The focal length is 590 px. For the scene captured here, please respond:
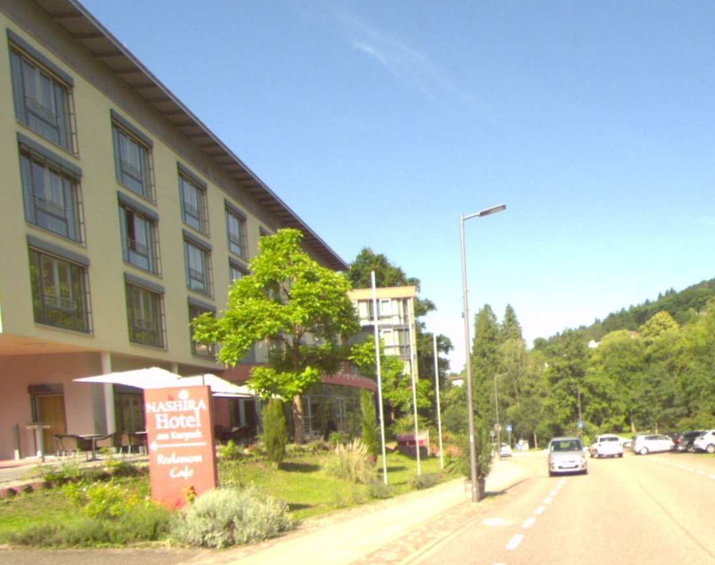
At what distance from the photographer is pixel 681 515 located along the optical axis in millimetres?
9612

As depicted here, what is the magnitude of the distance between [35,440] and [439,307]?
2204 inches

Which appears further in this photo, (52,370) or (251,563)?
(52,370)

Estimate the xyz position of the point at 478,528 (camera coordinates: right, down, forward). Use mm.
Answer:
(2116, 4385, 10070)

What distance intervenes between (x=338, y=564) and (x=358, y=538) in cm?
189

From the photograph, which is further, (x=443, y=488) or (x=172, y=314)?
(x=172, y=314)

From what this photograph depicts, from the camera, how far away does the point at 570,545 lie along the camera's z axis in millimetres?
7630

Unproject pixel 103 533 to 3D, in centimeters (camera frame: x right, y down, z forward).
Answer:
(-368, 376, 953)

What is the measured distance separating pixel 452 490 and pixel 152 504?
9.32 m

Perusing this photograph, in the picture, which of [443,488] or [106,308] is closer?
[443,488]

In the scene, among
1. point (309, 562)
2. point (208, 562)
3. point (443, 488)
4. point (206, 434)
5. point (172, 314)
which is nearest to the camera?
point (309, 562)

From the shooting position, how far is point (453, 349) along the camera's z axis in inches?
2675

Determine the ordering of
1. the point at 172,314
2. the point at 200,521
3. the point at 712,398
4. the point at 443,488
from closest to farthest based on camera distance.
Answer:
the point at 200,521
the point at 443,488
the point at 172,314
the point at 712,398

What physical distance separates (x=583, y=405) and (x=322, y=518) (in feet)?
188

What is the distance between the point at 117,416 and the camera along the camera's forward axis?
981 inches

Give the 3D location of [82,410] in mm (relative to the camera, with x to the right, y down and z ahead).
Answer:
(-9012, 4581, 23167)

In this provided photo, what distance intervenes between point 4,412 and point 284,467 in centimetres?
1072

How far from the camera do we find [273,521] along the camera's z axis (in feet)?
32.7

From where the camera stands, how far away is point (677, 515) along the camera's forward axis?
966cm

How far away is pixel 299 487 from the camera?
55.4ft

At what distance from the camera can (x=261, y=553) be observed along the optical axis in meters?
9.05

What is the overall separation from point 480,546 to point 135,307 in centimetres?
2048

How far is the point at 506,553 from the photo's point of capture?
753cm
